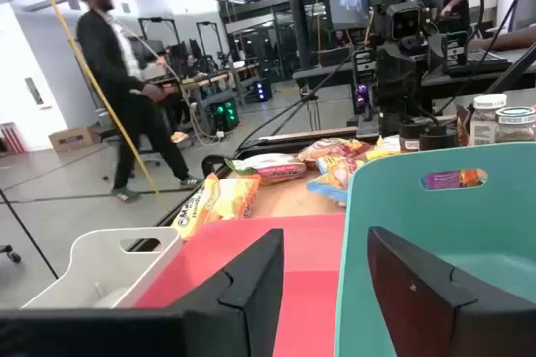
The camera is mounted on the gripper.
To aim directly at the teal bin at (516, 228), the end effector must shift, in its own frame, down.
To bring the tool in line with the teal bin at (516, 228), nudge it right.
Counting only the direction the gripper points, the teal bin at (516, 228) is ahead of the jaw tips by 17 centimetres.
